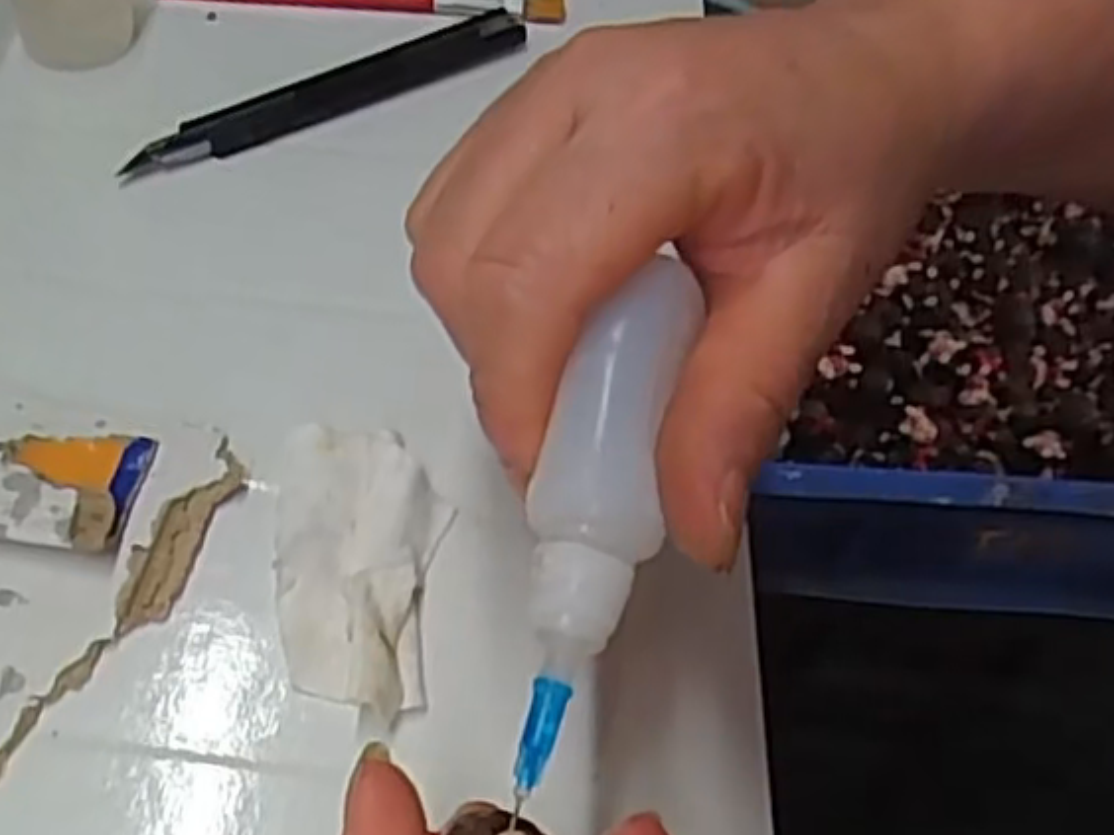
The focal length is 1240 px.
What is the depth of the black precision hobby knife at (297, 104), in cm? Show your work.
Edges: (119, 173), (523, 25)
Real size across the view ≈ 13.9 cm
Size in pixels = √((523 - 119)² + (173 - 25)²) = 430 px
Depth = focal length · real size / size in pixels = 1240 · 13.9 / 430 = 40.1 cm
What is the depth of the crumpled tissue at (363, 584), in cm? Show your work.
Edges: (375, 430), (336, 704)
Real size across the view ≈ 6.5 cm
Size in pixels = √((375 - 336)² + (704 - 430)²) = 277 px
Depth = focal length · real size / size in pixels = 1240 · 6.5 / 277 = 29.1 cm
